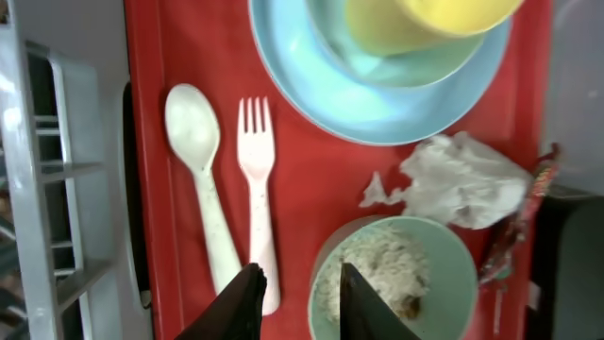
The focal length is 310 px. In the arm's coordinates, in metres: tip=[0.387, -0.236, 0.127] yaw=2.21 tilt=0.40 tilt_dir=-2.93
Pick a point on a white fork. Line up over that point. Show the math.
White fork: pixel (257, 170)
Spot straight below the gripper: (270, 198)
Offset right in the image ≈ -0.010 m
Offset up in the image ≈ 0.022 m
Image right, in the arm's axes = (cos(yaw), sin(yaw)) = (cos(2.21), sin(2.21)) = (-0.597, 0.803)
Image up, in the arm's axes = (-sin(yaw), cos(yaw)) = (-0.803, -0.597)
Move = offset right * image right + offset up * image up = -0.010 * (-0.597, 0.803) + 0.022 * (-0.803, -0.597) = (-0.012, -0.021) m
Target = tip + move = (0.387, -0.236) + (-0.012, -0.021) = (0.375, -0.257) m
Distance to move = sqrt((-0.012)^2 + (-0.021)^2) = 0.024 m
Lined up before the move (within 0.02 m)? 0.024 >= 0.02, so no
